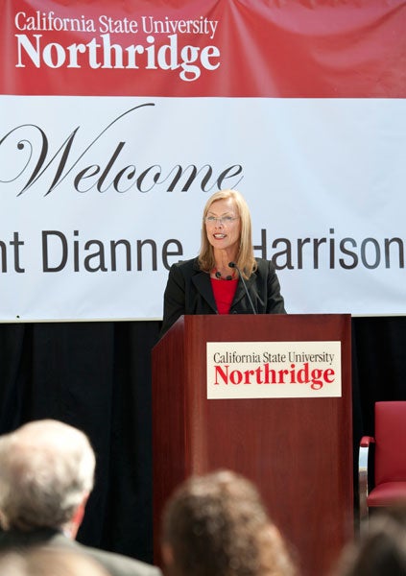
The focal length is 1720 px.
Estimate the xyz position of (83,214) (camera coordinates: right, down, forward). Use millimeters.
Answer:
(-605, -370, 8673)

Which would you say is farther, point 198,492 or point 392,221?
point 392,221

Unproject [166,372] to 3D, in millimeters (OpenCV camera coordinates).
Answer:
(-129, 297, 6075)

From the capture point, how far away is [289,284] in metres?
8.82

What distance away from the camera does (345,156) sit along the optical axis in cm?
900

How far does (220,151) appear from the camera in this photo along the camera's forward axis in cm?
884

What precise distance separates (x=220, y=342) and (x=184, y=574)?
3.02 meters

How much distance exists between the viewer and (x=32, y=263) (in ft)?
28.2

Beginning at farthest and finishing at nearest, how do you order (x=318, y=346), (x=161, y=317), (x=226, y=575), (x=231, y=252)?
(x=161, y=317) > (x=231, y=252) > (x=318, y=346) > (x=226, y=575)

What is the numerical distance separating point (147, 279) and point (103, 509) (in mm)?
1271

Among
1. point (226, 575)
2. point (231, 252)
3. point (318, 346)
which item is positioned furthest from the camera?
point (231, 252)

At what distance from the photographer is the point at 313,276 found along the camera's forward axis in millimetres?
8857

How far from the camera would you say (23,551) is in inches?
102

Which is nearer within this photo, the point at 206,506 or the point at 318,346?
the point at 206,506

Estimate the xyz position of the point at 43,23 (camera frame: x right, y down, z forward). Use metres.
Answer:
(-0.81, -1.35, 8.80)

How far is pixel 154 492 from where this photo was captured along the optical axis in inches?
270

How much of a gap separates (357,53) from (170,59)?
3.39ft

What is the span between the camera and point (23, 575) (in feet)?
7.74

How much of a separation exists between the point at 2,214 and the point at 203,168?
1.06 meters

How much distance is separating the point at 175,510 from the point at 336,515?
3156 millimetres

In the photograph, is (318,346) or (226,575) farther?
(318,346)

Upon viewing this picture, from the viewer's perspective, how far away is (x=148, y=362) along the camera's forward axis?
911cm

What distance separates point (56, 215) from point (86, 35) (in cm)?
96
